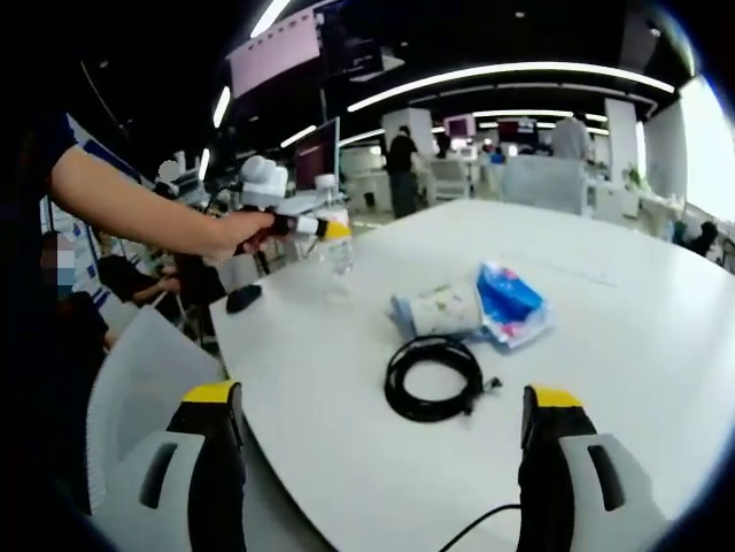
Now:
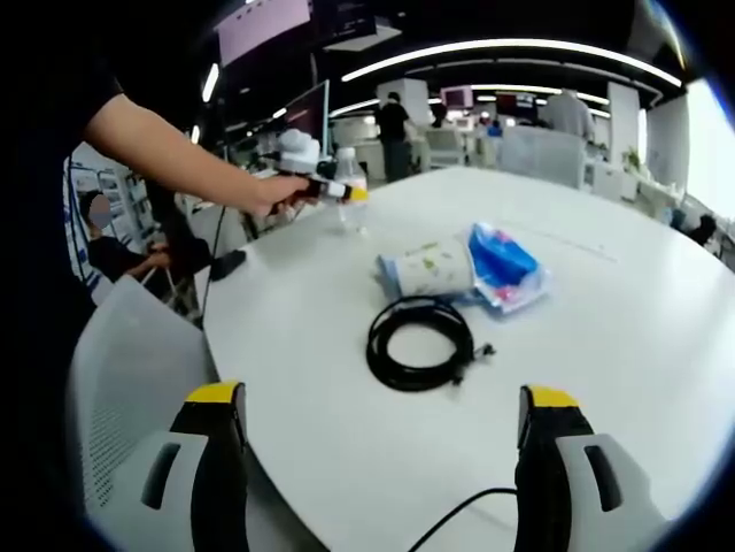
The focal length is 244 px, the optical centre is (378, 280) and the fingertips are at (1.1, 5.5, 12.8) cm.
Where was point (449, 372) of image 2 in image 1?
[461, 403]
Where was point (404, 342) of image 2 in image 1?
[419, 377]
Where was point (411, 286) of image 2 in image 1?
[425, 326]
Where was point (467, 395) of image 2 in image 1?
[477, 425]
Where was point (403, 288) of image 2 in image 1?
[418, 328]
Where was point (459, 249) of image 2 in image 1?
[468, 290]
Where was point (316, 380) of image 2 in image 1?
[337, 412]
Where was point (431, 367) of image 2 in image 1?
[444, 400]
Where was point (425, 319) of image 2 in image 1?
[438, 356]
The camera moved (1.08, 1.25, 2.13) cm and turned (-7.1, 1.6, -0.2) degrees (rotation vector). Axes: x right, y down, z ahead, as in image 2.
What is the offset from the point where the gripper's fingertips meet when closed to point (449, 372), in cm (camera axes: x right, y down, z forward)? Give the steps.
In image 1: (461, 403)
Lens distortion: too large to triangulate
Depth ≈ 20.3 cm
Right of the camera ≈ 6.5 cm
Down from the camera ≈ 8.3 cm
Offset = (right, down, depth) - fingertips = (6.5, 8.3, 20.3) - (1.1, 5.5, 12.8) = (5.4, 2.8, 7.5) cm
Between the fingers? no
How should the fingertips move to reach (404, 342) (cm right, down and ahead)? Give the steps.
In image 1: (419, 377)
Lens distortion: small
With the camera's turn undone = (419, 377) rotated by (7.1, -1.6, 0.2) degrees = (410, 343)
Parallax in x = 410 - 404 = 6 px, too small to triangulate
Depth ≈ 25.3 cm
Right of the camera ≈ 2.8 cm
Down from the camera ≈ 6.6 cm
Offset = (right, down, depth) - fingertips = (2.8, 6.6, 25.3) - (1.1, 5.5, 12.8) = (1.7, 1.1, 12.5) cm
Between the fingers? no
